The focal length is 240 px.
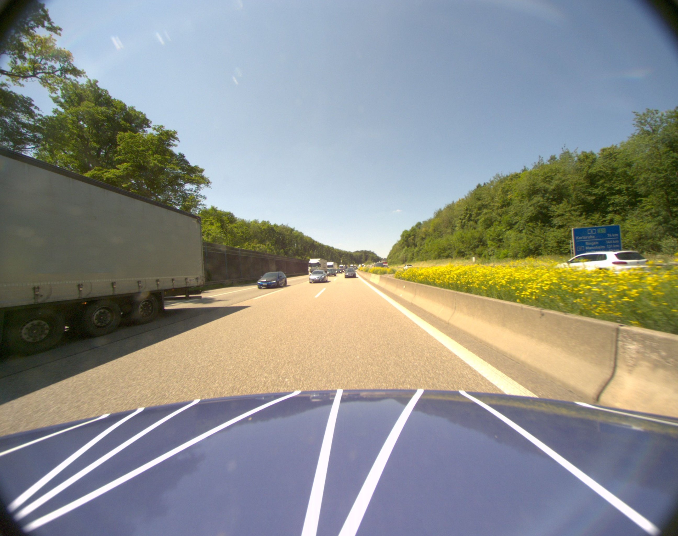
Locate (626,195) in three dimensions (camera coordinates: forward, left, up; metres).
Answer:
(33.38, -40.18, 10.55)

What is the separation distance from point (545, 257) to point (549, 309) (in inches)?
1545

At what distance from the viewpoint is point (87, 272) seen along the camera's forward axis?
19.1 ft

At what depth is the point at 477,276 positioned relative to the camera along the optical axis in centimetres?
614

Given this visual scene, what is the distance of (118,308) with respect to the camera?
6953mm

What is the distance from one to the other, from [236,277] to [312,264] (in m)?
24.6

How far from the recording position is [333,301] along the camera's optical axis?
39.8 feet

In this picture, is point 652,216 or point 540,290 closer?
point 540,290

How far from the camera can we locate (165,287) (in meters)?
8.28

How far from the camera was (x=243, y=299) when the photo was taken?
563 inches

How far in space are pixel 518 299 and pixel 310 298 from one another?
10.6 metres

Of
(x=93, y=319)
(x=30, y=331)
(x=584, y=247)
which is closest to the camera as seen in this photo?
(x=30, y=331)

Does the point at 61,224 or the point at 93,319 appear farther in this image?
the point at 93,319

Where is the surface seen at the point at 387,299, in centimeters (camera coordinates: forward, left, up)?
(1211, -241, -144)

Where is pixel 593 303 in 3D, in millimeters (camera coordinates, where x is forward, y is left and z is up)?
(3046, -3233, -425)

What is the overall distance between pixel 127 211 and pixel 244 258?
28.8m

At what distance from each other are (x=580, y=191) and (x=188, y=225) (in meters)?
52.3

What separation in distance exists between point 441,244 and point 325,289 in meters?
59.9

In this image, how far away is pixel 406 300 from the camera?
1043cm

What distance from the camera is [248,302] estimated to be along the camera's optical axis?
41.8 feet

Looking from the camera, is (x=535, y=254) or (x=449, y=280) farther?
(x=535, y=254)

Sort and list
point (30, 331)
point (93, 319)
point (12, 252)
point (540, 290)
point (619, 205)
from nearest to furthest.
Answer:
1. point (540, 290)
2. point (12, 252)
3. point (30, 331)
4. point (93, 319)
5. point (619, 205)

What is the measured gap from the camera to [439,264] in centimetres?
6199
